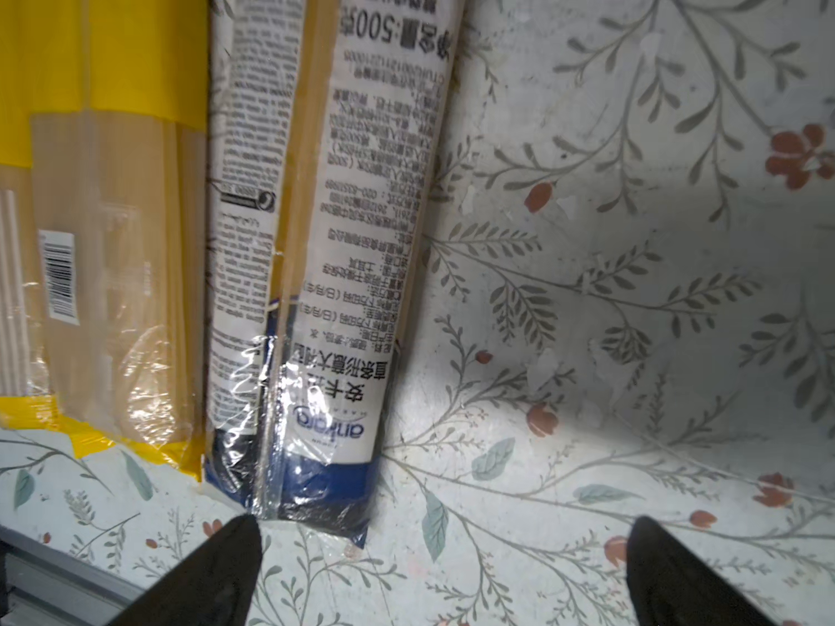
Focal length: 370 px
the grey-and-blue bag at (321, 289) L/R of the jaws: Left
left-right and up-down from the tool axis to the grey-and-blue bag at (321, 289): 4.7 cm left / 3.8 cm up
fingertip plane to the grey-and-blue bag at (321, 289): 6.5 cm
